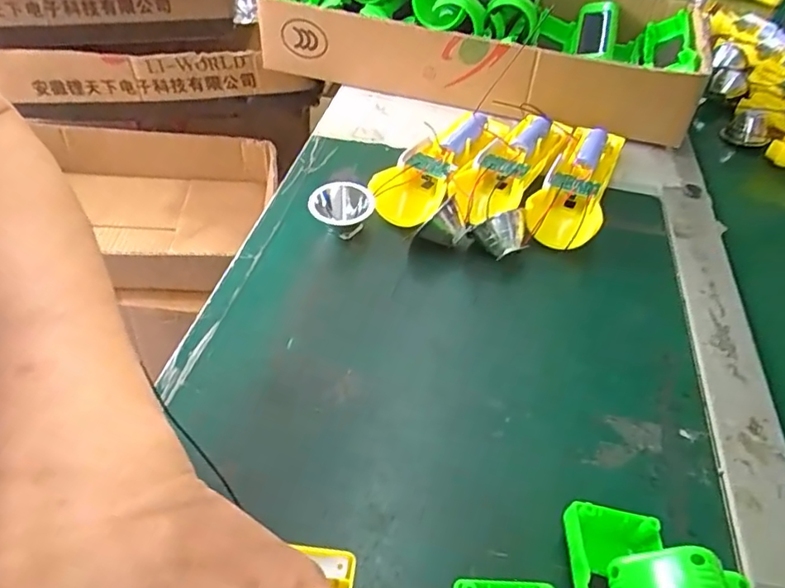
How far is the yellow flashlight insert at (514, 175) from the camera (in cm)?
46.0
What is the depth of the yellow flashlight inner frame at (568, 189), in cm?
45.5
